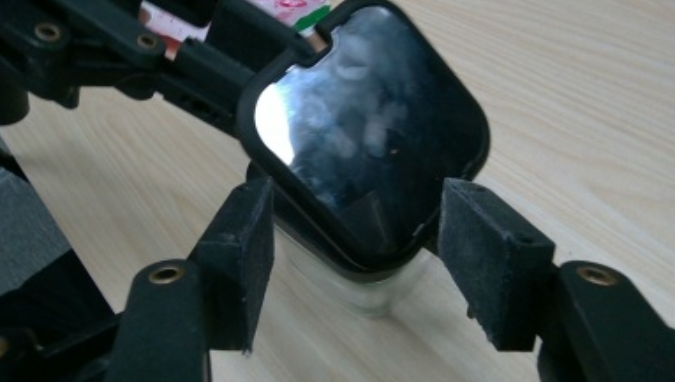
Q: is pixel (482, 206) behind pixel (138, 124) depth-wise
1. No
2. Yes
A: 1
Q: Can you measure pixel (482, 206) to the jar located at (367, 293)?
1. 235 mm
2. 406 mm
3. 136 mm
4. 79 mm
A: 3
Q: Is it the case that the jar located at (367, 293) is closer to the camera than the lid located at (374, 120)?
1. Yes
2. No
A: 2
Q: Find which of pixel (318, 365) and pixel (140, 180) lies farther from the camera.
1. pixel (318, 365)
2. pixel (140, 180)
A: 2
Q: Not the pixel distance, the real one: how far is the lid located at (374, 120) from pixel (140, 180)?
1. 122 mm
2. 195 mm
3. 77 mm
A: 2
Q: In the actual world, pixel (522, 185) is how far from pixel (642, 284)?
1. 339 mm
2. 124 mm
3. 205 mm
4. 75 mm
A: 4
